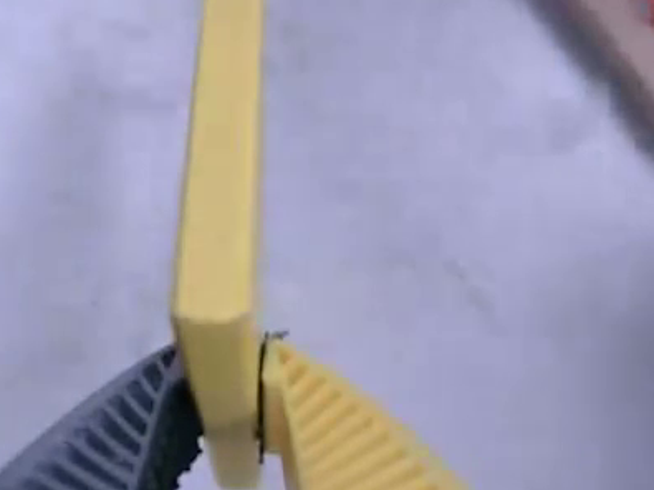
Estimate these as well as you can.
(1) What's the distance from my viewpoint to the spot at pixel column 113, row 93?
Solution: 16.6 cm
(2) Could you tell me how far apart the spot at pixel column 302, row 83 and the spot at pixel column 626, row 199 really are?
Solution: 7.7 cm
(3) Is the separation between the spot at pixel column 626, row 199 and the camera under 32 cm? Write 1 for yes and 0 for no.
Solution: 1
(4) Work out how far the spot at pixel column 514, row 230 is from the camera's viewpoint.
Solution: 17.8 cm
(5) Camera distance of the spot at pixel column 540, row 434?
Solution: 18.8 cm
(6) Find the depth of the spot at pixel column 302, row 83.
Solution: 16.8 cm
